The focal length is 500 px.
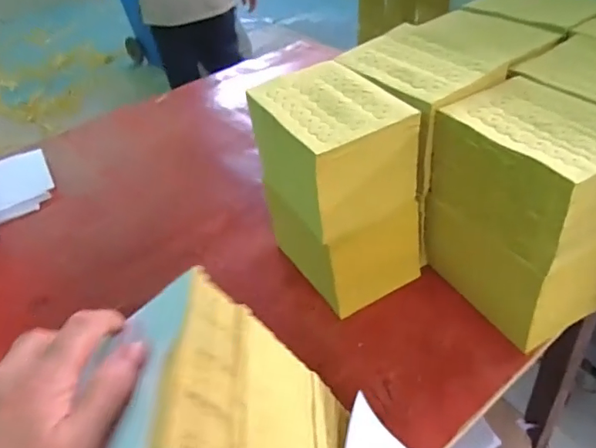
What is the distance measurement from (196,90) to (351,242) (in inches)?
28.90

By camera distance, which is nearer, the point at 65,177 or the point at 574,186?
the point at 574,186

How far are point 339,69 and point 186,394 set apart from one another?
40.4cm

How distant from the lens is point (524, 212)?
42.2cm

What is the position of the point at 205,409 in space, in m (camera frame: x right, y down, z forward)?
(-0.048, 0.097, 0.264)

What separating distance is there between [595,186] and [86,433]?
397 mm

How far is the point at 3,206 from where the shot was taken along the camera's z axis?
0.83 metres

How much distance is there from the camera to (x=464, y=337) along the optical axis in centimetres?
51.3

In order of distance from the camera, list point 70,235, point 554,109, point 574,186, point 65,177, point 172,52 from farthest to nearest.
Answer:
point 172,52 → point 65,177 → point 70,235 → point 554,109 → point 574,186

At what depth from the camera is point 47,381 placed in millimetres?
269

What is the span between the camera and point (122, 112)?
41.51 inches

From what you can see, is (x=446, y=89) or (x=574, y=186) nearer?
(x=574, y=186)

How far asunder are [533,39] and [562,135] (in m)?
0.20

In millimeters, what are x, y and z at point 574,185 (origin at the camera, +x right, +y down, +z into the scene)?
(214, -30, 371)

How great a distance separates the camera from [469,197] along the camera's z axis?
0.48m

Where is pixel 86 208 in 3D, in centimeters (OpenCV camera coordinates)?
(-32.9, -2.5, 80.7)

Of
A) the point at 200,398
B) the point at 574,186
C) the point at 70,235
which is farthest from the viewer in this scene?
the point at 70,235

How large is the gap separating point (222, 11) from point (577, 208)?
1.88 meters

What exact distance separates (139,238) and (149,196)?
9.5 centimetres

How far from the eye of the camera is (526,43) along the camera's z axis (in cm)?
55.4

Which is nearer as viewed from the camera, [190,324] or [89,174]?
[190,324]

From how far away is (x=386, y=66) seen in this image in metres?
0.54

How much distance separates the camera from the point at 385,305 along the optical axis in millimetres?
570
